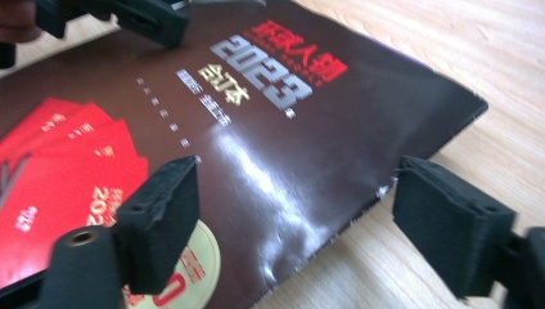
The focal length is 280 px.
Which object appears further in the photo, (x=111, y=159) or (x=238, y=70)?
(x=238, y=70)

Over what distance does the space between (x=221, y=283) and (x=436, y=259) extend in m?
0.071

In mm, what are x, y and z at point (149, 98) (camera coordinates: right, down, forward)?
(-71, -33, 164)

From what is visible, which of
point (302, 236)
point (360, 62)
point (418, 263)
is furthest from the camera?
point (360, 62)

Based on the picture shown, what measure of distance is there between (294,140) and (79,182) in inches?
4.15

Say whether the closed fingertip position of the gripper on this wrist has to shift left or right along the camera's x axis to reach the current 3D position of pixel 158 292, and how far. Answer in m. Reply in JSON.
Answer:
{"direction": "left", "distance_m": 0.036}

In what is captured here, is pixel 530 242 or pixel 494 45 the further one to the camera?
pixel 494 45

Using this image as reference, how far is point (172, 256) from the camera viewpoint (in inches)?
2.82

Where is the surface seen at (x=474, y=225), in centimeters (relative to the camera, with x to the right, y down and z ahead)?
(4.6, 1.6, 6.2)

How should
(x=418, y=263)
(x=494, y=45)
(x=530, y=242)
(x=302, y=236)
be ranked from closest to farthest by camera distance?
(x=530, y=242) → (x=302, y=236) → (x=418, y=263) → (x=494, y=45)

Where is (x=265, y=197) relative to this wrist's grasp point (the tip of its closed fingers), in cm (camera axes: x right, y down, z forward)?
(-1.1, 1.2, 0.9)

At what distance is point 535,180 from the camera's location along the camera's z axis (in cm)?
15.5

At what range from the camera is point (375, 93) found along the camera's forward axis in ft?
0.502

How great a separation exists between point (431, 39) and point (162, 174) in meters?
0.250

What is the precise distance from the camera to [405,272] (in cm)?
13.4

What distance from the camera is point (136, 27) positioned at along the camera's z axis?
0.177 meters

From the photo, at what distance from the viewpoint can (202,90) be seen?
0.164m

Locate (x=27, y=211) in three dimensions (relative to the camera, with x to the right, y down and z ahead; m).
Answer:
(-0.109, 0.026, 0.125)

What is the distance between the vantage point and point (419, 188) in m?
0.080

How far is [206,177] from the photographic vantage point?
5.09 inches

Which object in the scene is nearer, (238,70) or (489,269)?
(489,269)

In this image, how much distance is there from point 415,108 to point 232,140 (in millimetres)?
96

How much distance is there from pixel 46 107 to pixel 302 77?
0.155 meters

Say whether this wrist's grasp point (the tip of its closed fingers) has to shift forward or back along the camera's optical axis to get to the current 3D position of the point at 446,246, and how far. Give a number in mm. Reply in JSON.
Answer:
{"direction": "back", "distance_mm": 42}

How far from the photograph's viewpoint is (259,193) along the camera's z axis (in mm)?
122

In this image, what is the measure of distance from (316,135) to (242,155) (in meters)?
0.038

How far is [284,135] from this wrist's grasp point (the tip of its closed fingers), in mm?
32
